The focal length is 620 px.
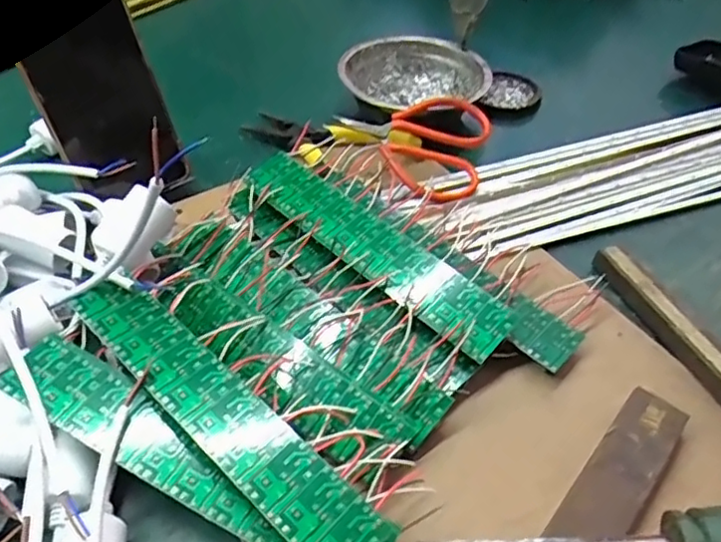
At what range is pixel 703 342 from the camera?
1.177 ft

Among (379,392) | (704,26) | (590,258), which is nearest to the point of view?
(379,392)

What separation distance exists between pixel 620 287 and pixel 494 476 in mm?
161

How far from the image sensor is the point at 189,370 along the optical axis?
0.317 metres

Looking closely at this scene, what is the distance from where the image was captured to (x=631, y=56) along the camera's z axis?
0.708 m

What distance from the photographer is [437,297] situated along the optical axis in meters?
0.369

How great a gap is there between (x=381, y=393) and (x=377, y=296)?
0.064m

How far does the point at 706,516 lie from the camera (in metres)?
0.198

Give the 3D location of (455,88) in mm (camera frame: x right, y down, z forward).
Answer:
(86, -165, 557)

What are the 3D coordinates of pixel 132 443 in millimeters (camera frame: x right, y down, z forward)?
(-110, 83, 299)

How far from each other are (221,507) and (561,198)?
0.318 meters

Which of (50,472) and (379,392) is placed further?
(379,392)

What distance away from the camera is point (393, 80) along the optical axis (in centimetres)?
57.9

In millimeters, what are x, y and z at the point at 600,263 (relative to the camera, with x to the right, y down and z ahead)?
(162, -5, 418)

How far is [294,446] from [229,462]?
0.031m

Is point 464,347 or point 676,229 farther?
point 676,229

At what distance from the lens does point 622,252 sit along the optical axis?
41.0 centimetres

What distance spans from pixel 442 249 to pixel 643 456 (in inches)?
6.66

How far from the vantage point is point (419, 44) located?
564mm

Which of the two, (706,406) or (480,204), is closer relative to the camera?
(706,406)

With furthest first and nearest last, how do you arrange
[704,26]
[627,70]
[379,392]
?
[627,70], [704,26], [379,392]

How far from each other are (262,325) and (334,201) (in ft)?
0.336

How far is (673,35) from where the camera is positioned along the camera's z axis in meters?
0.672
